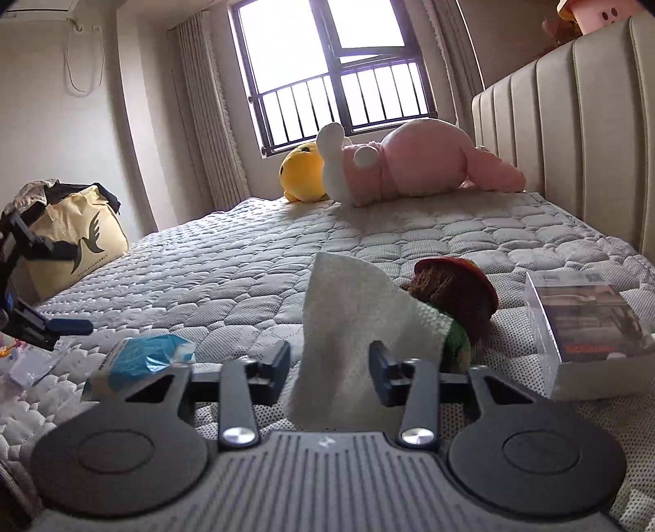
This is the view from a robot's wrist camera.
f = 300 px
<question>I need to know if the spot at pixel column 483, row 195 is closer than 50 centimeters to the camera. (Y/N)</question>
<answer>N</answer>
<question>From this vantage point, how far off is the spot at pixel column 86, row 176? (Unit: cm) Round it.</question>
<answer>133 centimeters</answer>
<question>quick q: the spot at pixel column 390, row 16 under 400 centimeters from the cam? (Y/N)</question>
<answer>Y</answer>
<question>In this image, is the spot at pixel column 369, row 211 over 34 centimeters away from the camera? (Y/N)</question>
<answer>Y</answer>
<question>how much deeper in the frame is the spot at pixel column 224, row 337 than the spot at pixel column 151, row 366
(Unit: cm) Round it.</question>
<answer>11 centimeters</answer>
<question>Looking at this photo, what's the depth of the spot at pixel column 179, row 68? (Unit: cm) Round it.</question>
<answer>193 centimeters</answer>
